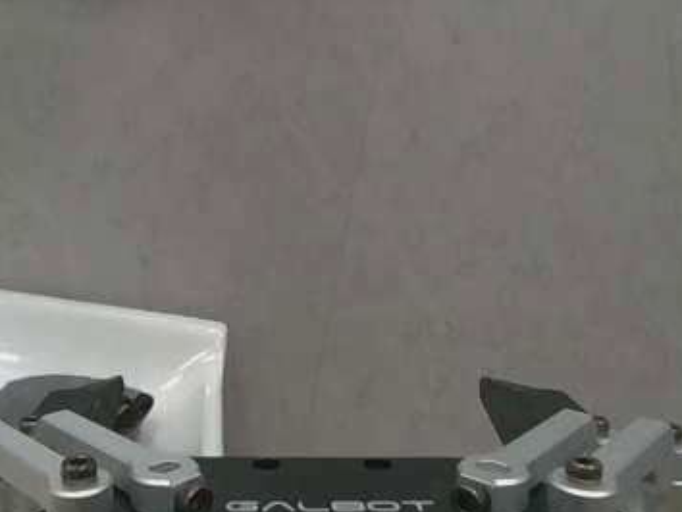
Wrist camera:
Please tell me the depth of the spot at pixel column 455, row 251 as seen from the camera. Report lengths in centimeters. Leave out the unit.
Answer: 64.1
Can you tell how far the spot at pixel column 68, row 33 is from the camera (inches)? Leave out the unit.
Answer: 21.5
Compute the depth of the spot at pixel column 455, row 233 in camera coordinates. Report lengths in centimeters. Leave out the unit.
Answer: 63.8
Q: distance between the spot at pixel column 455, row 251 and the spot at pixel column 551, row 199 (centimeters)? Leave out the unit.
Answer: 9.1
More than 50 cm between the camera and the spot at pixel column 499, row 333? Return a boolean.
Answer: True
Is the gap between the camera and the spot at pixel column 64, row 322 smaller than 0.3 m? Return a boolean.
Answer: False
